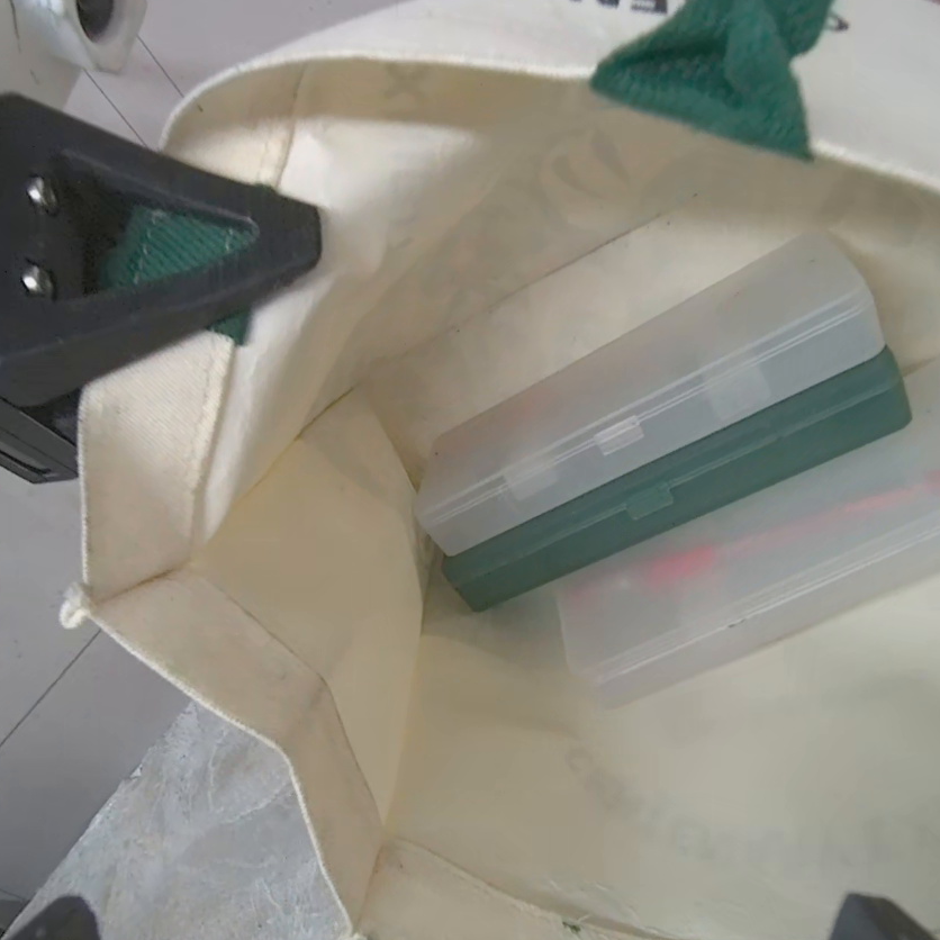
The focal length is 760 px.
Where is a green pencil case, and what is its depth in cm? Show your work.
Pixel: (654, 413)
Opposite edges: (423, 525), (877, 320)
Size in the image = √((877 − 423)² + (525 − 320)²) = 498 px
True size ≈ 19.1 cm
Depth = focal length × true size / size in the image = 760 × 19.1 / 498 = 29.1 cm
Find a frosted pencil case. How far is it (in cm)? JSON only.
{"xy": [841, 531], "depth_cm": 28.1}
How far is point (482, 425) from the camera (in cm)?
34.4
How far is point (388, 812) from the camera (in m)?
0.244
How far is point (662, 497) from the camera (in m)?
0.308
